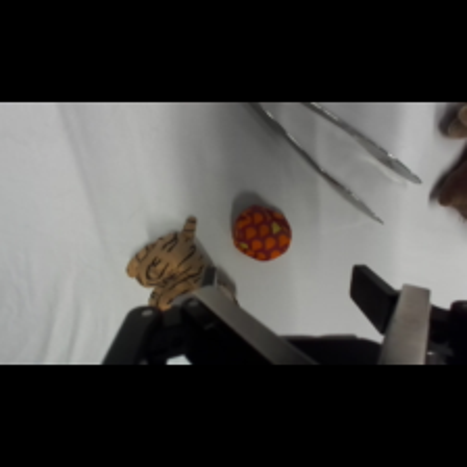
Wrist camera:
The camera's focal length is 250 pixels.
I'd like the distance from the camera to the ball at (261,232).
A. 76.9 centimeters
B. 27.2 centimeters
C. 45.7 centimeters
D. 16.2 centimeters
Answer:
B.
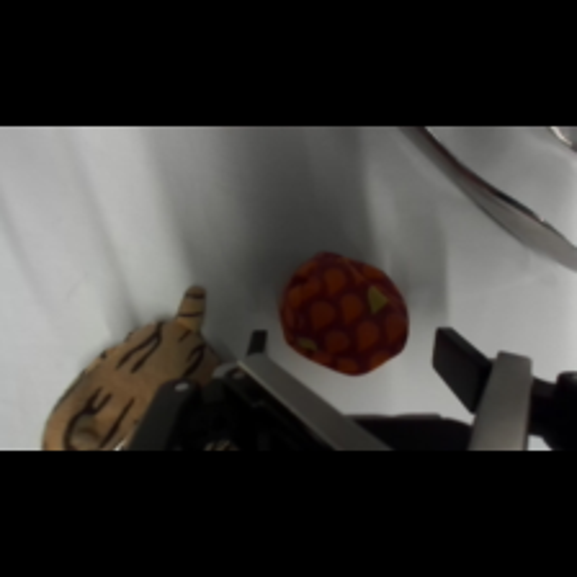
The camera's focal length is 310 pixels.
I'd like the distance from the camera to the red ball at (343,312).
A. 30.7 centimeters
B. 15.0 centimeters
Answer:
B.
